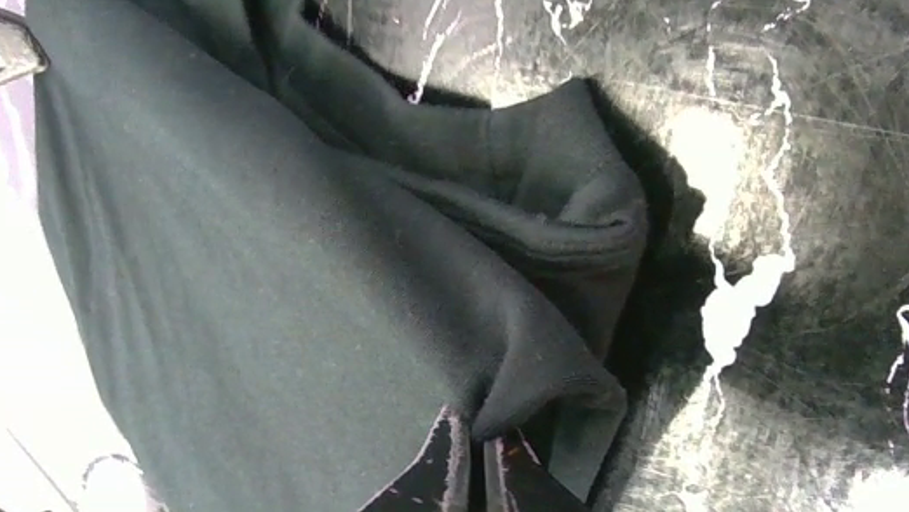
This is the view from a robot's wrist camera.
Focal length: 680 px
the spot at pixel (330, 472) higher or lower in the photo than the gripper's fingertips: lower
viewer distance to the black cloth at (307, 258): 7.0 inches
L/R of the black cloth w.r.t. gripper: left
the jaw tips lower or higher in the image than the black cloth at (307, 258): lower
